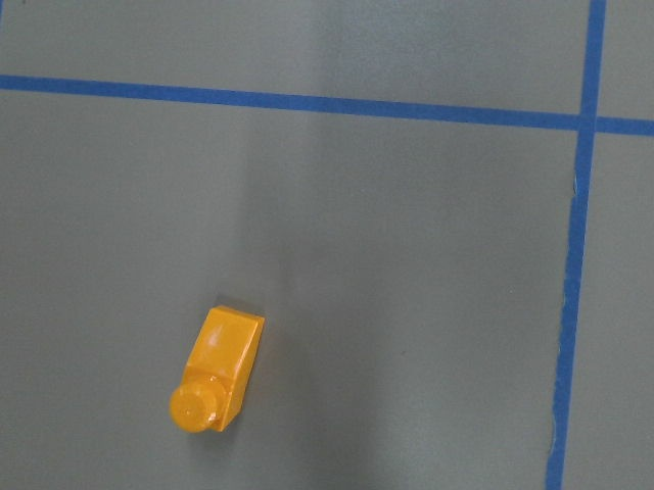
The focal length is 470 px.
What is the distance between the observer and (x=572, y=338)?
0.286m

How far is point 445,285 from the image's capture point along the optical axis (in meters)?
0.293

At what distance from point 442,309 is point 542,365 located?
0.223ft

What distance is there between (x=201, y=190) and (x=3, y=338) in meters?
0.167

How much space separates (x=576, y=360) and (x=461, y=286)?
8.2 cm

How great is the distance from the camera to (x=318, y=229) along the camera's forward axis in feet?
0.987

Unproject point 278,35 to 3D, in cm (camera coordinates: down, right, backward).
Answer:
(-13.5, -3.2, -30.7)

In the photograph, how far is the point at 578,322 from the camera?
286mm

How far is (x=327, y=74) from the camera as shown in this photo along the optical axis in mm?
303

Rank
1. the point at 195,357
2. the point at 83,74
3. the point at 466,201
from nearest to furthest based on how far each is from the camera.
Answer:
the point at 195,357
the point at 466,201
the point at 83,74

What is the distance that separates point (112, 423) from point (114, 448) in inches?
0.65

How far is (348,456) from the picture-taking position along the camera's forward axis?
29.5cm

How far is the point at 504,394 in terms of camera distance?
0.946 ft

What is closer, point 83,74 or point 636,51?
point 636,51

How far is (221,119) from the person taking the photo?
30.8 cm

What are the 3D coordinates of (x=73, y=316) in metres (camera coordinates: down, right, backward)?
(0.049, -0.169, -0.312)

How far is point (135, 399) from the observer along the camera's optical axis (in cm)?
30.7

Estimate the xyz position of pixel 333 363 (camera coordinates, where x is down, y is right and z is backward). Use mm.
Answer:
(76, 3, -297)

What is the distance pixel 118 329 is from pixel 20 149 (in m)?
0.139

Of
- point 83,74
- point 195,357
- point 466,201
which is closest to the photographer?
point 195,357

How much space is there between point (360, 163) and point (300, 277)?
81mm

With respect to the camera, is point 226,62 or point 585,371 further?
point 226,62

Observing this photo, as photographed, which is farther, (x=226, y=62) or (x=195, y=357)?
(x=226, y=62)
